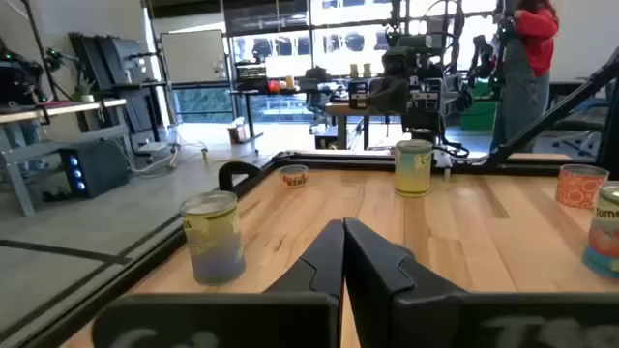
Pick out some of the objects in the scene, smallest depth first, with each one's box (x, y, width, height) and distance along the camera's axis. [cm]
- yellow tin can: [180, 191, 66, 93]; 35.9 cm
- orange patterned bowl: [556, 164, 53, 45]; 51.0 cm
- black computer tower: [59, 141, 71, 57]; 290.8 cm
- potted plant: [74, 75, 21, 27]; 317.8 cm
- small orange container: [269, 80, 11, 13]; 405.7 cm
- cardboard box: [228, 117, 21, 28]; 432.5 cm
- whiteboard: [161, 30, 66, 53]; 441.9 cm

